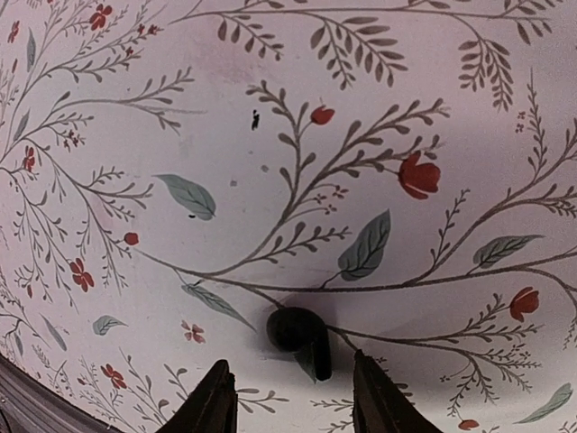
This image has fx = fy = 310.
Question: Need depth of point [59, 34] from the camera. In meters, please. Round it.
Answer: 0.11 m

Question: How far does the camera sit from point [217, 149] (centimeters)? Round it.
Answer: 9 cm

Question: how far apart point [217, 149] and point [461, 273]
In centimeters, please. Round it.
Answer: 8 cm

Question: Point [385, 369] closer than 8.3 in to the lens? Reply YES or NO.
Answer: YES

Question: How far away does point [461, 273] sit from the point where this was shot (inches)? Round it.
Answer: 3 in

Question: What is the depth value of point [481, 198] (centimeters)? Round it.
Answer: 8 cm

